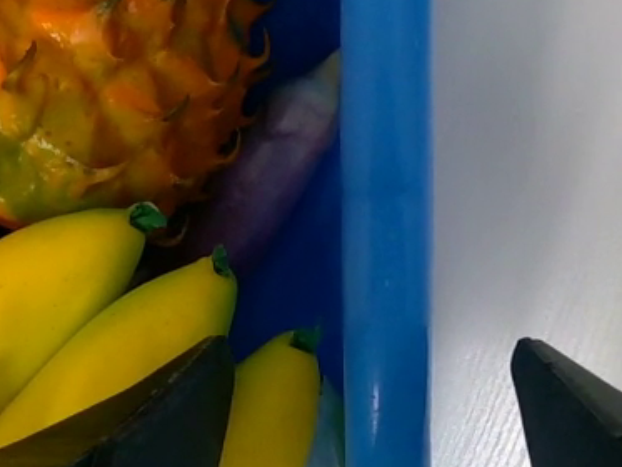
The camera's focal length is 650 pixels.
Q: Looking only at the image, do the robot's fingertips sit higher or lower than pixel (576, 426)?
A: higher
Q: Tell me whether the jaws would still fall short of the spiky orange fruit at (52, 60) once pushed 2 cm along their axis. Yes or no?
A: yes
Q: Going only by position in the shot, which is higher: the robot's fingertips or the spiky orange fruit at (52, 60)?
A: the spiky orange fruit at (52, 60)
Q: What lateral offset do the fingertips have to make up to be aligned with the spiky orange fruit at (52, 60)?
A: left by 7.2 cm
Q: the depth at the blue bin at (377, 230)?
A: 12.5 cm
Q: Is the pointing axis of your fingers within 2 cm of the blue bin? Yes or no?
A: no
